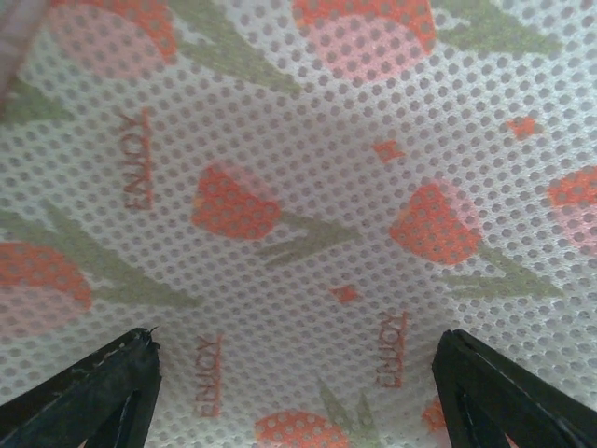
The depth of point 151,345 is 9.8 cm.
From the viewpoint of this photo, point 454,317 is 9.7 cm away.
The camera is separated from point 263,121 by 8.8 cm.
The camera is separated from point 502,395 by 7.0 cm.
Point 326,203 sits 9.2 cm from the camera.
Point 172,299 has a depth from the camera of 9.7 cm.
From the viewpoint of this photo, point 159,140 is 8.9 cm away.
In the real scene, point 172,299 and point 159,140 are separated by 4.1 cm, point to point.
